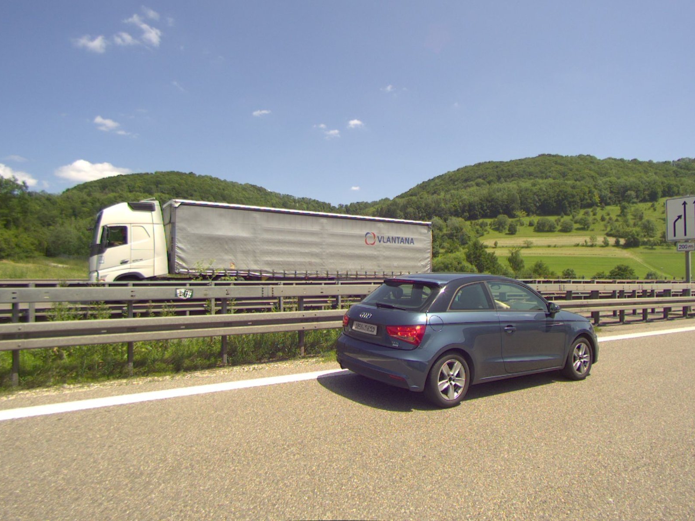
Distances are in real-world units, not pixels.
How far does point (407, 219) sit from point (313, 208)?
5.61 m

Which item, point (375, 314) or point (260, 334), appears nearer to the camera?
point (375, 314)

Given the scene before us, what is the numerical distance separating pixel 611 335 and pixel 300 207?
13.6 m

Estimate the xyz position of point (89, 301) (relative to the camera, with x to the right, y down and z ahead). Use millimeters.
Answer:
(-3978, 598, 6505)

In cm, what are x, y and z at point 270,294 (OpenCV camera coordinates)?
(-132, 55, 725)

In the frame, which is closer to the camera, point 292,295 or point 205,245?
point 292,295

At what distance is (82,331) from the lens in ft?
17.8

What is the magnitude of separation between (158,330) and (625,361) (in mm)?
7125

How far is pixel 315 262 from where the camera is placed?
66.4ft

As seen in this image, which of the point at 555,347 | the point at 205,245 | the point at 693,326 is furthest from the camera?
the point at 205,245

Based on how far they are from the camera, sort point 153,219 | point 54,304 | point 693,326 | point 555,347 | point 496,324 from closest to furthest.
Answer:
1. point 496,324
2. point 555,347
3. point 54,304
4. point 693,326
5. point 153,219

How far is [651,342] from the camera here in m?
8.72

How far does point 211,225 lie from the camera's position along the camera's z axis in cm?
1771

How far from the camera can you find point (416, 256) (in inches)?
926

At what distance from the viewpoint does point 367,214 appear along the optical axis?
2170cm

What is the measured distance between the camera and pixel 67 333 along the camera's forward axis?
5290mm

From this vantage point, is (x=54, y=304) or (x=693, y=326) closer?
(x=54, y=304)

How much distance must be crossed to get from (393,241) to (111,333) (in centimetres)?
1811

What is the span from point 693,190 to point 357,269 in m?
13.8

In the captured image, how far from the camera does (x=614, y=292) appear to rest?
13.0m

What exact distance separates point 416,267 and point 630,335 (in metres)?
14.2

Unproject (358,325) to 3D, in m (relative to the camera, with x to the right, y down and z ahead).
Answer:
(0.11, 0.63, 4.27)

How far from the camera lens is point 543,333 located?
5513 millimetres
